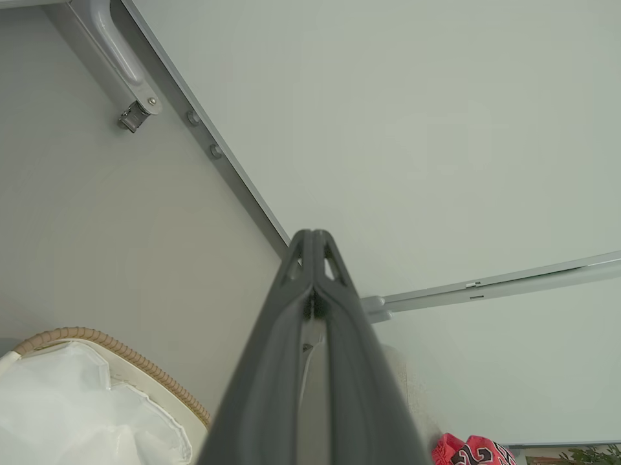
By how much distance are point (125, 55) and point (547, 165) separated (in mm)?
798

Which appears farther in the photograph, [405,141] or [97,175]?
[405,141]

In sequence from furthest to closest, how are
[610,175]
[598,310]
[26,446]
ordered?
[598,310] > [610,175] > [26,446]

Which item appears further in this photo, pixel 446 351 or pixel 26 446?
pixel 446 351

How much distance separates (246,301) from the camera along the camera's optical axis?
0.756m

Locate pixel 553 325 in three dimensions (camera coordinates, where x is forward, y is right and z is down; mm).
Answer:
(883, 677, 261)

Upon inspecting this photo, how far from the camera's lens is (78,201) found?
47.5cm

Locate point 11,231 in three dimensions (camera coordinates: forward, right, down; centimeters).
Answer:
(39.1, -39.0, -0.1)

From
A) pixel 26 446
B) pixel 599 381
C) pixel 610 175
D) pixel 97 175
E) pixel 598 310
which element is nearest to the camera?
pixel 26 446

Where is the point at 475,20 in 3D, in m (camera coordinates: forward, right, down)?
(0.483, 0.262, -0.336)

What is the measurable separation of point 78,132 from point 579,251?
104.4 cm

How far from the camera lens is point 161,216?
60.4 centimetres

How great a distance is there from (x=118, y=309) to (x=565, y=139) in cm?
82.8

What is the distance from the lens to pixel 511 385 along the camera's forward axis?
1.100 meters

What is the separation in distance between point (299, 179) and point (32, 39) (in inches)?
21.04

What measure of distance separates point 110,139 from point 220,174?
0.904ft

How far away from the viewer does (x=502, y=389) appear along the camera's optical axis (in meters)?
1.125

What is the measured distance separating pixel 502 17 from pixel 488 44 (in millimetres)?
40

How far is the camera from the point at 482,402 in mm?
1205

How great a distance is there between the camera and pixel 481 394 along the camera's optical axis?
117.3cm

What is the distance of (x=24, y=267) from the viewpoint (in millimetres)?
395

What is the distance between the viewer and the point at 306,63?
0.575m

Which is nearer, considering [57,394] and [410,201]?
[57,394]
